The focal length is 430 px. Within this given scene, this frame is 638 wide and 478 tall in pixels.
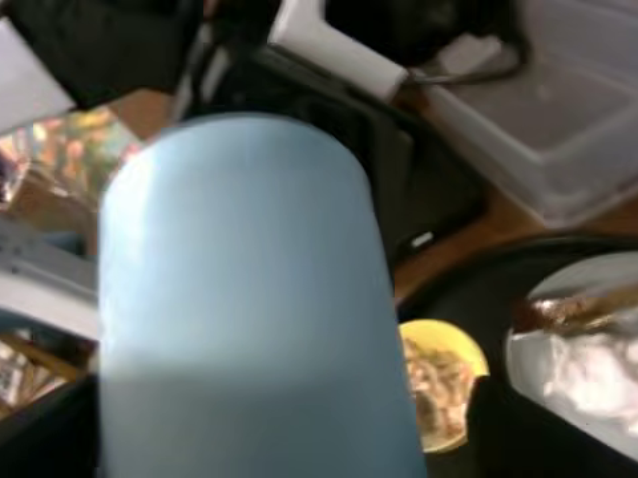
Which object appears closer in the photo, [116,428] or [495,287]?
[116,428]

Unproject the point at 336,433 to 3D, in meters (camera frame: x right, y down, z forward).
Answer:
(0.003, 0.033, 0.073)

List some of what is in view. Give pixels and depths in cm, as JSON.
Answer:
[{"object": "brown wrapper", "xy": [608, 308], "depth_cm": 37.3}, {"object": "cup", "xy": [250, 306], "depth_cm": 7.4}]

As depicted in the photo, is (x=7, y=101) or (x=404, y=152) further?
(x=7, y=101)

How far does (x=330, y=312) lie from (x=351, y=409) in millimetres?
17

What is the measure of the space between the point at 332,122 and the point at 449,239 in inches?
16.64

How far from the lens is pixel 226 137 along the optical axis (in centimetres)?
8.8

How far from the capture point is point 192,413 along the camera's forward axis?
0.228ft

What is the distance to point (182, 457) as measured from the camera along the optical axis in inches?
2.68

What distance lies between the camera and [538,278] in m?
0.45

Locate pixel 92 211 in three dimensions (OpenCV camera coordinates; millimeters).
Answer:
(-1169, -140, 2131)

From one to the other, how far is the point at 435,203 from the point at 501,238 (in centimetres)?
8.3

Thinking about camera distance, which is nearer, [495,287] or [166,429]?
[166,429]

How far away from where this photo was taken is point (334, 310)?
80mm

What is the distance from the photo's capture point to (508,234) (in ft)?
1.64

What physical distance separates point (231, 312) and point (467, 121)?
1.718ft

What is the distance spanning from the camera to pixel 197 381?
0.232ft

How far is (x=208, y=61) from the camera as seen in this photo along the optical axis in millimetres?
142
